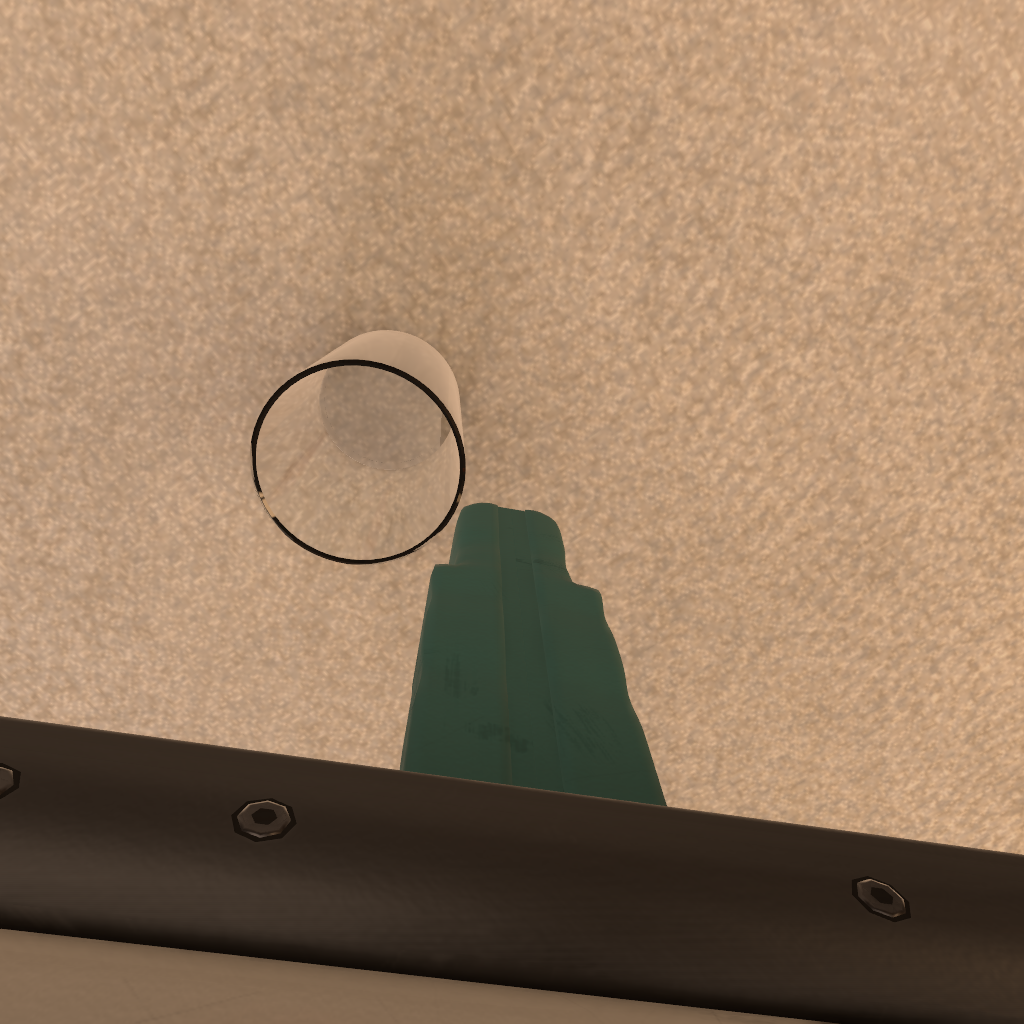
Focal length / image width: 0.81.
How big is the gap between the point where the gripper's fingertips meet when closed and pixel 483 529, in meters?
0.023

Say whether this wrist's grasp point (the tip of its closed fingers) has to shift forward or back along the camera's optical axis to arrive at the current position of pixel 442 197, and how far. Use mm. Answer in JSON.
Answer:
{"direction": "forward", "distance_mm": 138}

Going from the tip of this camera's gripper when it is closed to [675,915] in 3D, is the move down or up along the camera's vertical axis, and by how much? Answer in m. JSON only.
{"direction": "down", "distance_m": 0.020}

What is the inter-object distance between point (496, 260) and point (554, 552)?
201mm

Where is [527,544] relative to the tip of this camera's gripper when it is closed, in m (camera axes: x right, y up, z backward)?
(0.005, 0.004, 0.023)

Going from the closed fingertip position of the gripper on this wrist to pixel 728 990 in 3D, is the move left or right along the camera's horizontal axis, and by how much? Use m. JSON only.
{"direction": "right", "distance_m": 0.017}

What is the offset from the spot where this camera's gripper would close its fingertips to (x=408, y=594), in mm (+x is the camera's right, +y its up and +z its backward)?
(-44, -27, -194)

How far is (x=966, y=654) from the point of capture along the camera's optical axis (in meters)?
0.400

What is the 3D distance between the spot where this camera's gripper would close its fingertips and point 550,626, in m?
0.058

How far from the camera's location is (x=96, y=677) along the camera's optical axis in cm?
38.8

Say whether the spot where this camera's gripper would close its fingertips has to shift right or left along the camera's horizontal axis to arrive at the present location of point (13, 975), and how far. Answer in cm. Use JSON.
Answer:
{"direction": "left", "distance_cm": 2.6}

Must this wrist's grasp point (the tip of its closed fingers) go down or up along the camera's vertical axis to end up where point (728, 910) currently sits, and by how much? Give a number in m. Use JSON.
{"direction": "down", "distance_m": 0.021}

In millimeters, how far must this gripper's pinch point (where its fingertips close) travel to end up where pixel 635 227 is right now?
195

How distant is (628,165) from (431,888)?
309 millimetres

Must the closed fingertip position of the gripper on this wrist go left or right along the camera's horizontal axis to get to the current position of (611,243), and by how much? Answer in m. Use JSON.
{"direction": "right", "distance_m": 0.042}

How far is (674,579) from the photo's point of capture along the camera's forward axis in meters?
0.381

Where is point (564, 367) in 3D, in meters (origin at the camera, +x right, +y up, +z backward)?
(0.022, 0.059, -0.347)

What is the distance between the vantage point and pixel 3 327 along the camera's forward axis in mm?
334

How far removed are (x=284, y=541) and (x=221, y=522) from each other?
0.028m

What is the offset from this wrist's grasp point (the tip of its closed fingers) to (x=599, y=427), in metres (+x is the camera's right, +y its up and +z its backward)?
(0.039, 0.046, -0.171)
